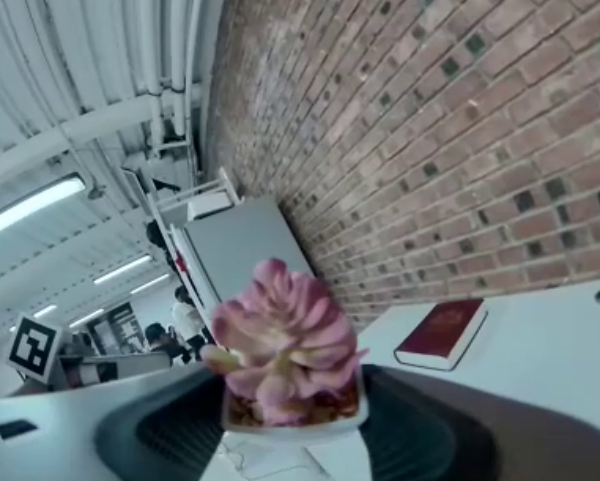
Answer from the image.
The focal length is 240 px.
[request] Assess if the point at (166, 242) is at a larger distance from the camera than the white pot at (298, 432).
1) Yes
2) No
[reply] 1
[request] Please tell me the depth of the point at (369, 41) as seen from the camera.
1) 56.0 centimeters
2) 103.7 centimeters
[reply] 1
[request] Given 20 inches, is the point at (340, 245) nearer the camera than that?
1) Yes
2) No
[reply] 2
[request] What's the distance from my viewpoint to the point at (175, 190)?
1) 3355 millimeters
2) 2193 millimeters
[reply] 2
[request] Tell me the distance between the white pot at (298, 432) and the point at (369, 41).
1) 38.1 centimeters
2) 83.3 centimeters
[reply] 2
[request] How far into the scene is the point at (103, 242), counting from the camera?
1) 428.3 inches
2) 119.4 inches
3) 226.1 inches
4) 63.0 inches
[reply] 2
